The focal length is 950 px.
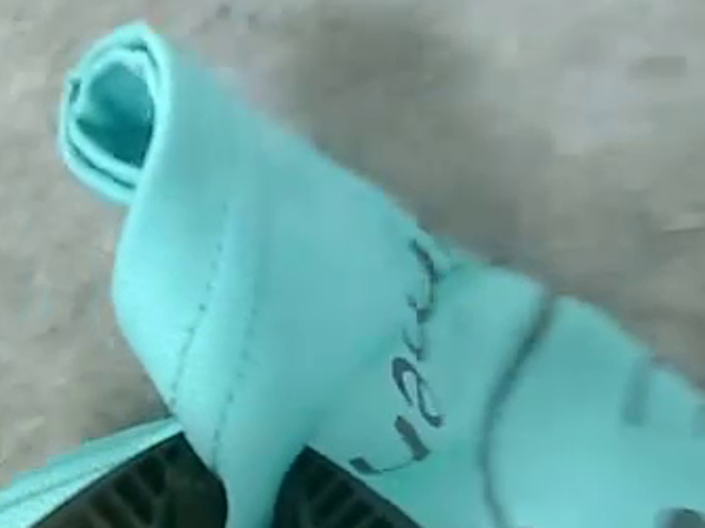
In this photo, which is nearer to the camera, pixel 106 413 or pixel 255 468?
pixel 255 468

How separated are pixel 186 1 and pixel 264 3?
0.015 meters

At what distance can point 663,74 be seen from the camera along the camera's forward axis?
0.179 m

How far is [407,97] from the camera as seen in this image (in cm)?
17.9

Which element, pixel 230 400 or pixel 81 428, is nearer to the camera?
pixel 230 400

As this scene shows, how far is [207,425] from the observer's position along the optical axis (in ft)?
0.386

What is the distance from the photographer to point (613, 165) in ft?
0.592

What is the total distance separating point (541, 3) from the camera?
17.8 centimetres

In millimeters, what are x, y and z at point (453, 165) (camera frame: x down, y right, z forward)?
(-19, 19, 180)

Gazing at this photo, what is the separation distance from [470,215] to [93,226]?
72 millimetres

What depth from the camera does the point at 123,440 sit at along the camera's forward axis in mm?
175

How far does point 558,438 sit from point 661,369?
0.025m

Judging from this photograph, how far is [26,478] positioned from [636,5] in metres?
0.144

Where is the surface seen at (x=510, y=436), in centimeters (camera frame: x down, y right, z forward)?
(3.0, 2.8, 16.8)

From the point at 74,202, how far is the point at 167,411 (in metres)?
0.044

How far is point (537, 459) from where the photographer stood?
16.8 centimetres

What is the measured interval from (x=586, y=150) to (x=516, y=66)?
0.067 feet

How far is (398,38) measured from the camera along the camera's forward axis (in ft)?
0.585

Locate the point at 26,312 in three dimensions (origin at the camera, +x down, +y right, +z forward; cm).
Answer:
(0.9, -6.4, 18.3)

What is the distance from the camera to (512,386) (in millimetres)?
168

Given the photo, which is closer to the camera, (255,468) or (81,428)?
(255,468)
